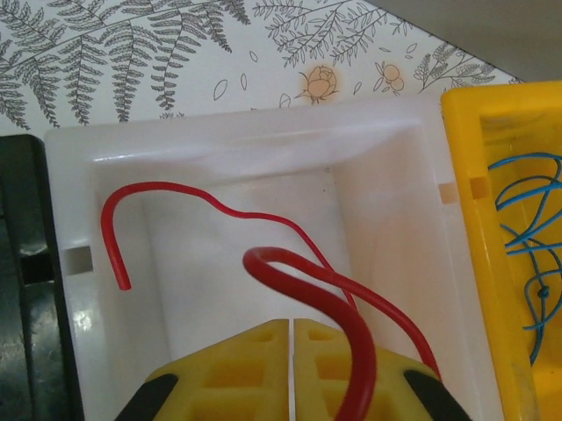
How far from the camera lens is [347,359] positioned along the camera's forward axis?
7.1 cm

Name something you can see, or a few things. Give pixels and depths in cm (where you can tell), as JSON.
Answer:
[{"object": "white bin", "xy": [228, 127], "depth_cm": 9.8}, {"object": "yellow bin", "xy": [461, 175], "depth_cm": 11.3}, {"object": "red cable", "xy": [162, 186]}]

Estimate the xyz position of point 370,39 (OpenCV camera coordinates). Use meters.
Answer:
(0.050, -0.101, 0.199)

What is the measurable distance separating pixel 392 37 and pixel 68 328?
8.39 inches

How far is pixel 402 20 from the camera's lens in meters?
0.204

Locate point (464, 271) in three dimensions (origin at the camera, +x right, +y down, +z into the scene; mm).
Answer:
(59, 20, 111)

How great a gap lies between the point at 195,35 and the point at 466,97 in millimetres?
135

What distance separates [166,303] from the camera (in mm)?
161

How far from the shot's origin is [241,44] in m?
0.182

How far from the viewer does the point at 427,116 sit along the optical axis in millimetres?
113

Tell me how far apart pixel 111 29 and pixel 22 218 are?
0.125 meters

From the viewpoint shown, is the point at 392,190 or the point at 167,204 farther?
the point at 167,204

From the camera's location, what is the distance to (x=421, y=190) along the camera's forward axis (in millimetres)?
119

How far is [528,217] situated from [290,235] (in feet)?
0.499

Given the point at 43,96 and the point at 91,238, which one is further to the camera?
the point at 43,96

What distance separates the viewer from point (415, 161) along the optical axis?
0.385 ft

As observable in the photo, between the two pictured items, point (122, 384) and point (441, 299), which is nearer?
point (122, 384)

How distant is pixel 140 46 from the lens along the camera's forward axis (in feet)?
0.559
